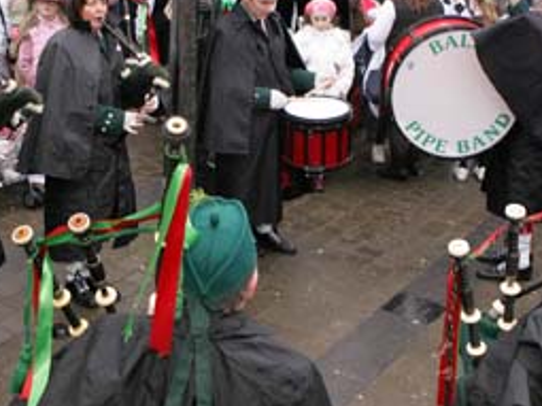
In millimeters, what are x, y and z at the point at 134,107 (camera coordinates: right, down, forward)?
(-795, -559, 6746)

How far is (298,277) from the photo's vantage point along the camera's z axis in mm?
7640

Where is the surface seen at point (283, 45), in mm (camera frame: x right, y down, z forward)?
(81, -999, 7382)

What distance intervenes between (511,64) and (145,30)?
3.79m

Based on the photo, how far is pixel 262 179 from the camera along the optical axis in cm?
746

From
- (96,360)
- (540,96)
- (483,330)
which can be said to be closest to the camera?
(96,360)

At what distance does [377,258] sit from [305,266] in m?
0.57

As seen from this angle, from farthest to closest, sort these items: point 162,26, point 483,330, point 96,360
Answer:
point 162,26
point 483,330
point 96,360

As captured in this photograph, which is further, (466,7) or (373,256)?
(466,7)

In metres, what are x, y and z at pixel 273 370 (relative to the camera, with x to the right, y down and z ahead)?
(0.00, 0.43, 3.00)

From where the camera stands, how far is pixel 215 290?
3005 mm

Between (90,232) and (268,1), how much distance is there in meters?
3.66

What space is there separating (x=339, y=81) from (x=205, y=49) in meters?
1.59

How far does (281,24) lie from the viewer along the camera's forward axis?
7392 millimetres

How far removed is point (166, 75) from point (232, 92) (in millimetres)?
468

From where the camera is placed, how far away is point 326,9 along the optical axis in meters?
8.55

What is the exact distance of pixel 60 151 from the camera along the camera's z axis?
617 cm

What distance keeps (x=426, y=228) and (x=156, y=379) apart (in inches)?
235

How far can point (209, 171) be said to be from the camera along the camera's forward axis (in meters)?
7.43

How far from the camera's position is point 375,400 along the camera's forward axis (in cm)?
611

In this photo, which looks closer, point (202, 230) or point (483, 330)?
point (202, 230)

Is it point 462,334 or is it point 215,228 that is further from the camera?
point 462,334

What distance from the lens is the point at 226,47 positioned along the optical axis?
7036mm
